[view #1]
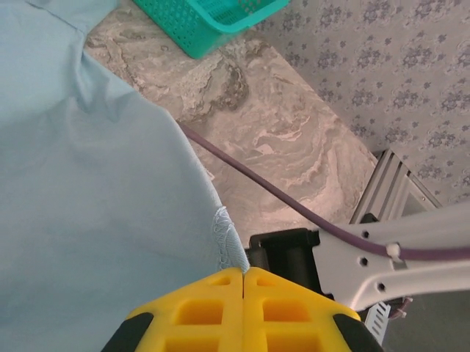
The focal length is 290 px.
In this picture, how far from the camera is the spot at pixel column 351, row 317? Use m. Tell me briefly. Depth: 0.062 metres.
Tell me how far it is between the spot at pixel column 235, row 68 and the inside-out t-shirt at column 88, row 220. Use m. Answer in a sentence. It's about 0.375 metres.
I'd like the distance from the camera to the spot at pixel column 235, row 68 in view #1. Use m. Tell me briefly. 0.528 metres from the camera.
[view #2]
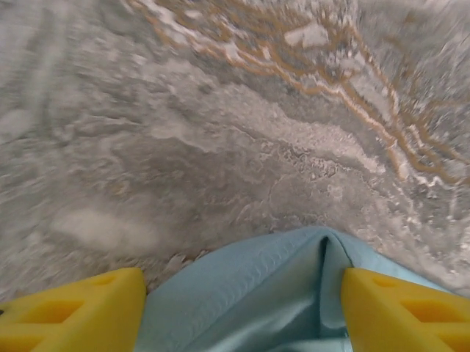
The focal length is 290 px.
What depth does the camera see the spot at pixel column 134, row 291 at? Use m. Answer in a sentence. I'd say 0.086 metres.
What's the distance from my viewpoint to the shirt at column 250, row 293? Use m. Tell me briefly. Around 0.087 metres.
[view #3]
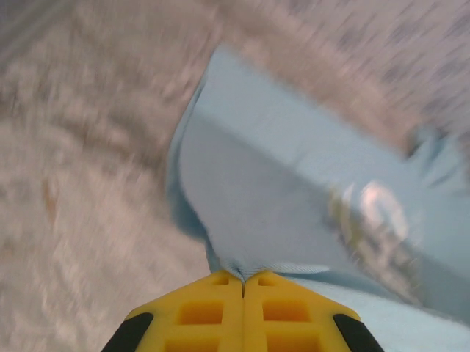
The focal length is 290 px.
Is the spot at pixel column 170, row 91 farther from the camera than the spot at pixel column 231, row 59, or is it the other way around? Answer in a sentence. The spot at pixel column 231, row 59 is more distant.
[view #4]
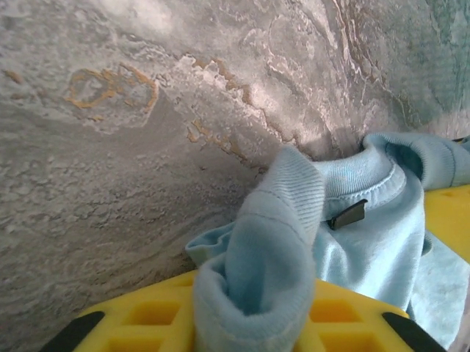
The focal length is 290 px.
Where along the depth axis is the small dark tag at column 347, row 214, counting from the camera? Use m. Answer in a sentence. Its depth is about 0.120 metres.
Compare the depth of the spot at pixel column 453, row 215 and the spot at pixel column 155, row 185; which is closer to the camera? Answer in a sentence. The spot at pixel column 155, row 185 is closer.
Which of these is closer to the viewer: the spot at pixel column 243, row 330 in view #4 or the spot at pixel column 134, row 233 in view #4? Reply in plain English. Looks like the spot at pixel column 243, row 330 in view #4.
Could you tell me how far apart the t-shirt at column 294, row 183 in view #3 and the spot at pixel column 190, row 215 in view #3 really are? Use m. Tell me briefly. 0.164 metres or so.
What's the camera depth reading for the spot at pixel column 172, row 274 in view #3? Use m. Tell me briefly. About 0.314 metres from the camera.
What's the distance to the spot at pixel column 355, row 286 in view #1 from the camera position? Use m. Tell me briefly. Roughly 0.191 metres from the viewpoint.
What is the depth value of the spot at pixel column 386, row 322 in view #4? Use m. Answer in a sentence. It's roughly 0.059 metres from the lens.
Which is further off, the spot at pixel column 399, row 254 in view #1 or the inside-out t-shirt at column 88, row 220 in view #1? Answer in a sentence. The inside-out t-shirt at column 88, row 220 in view #1 is deeper.
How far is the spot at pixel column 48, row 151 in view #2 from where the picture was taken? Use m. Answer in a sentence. Its depth is about 0.091 metres.
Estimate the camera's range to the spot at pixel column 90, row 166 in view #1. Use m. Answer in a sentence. I'd say 0.294 metres.
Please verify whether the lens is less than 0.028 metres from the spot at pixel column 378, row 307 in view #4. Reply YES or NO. NO
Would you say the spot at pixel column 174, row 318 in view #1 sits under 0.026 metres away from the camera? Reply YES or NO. NO
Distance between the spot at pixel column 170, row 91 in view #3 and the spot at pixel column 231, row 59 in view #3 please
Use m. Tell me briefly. Straight line: 0.119 metres.
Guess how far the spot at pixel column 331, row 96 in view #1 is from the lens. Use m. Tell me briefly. Maybe 0.680 metres.
